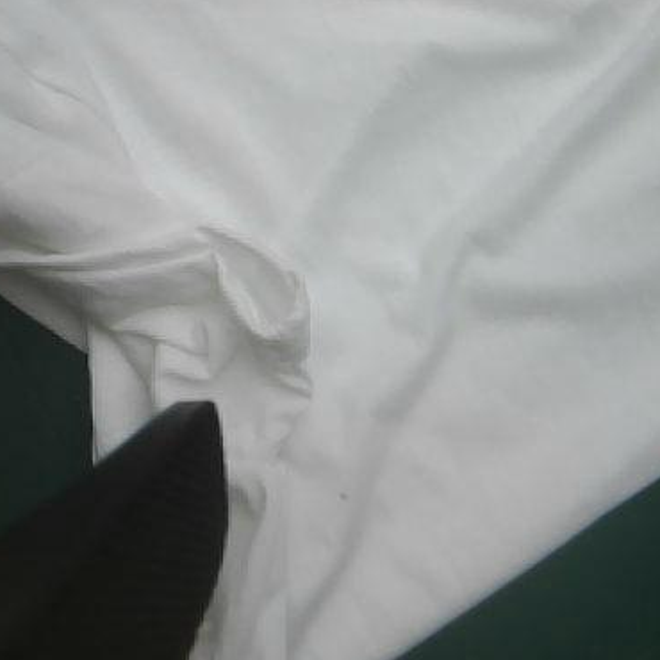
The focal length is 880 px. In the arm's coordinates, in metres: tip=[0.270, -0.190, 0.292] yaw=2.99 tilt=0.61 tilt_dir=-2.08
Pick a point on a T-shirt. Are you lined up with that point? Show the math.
T-shirt: pixel (519, 168)
Spot straight below the gripper: (327, 437)
Offset right in the picture ≈ 0.078 m
Offset up in the picture ≈ 0.104 m
Picture right, in the arm's axes = (cos(yaw), sin(yaw)) = (cos(2.99), sin(2.99)) = (-0.989, 0.151)
Picture up, in the arm's axes = (-sin(yaw), cos(yaw)) = (-0.151, -0.989)
Move = offset right * picture right + offset up * picture up = 0.078 * (-0.989, 0.151) + 0.104 * (-0.151, -0.989) = (-0.093, -0.091) m
Target = tip + move = (0.270, -0.190) + (-0.093, -0.091) = (0.177, -0.281) m
Distance to move = sqrt((-0.093)^2 + (-0.091)^2) = 0.130 m
Lined up (within 0.02 m)? 0.130 >= 0.02, so no
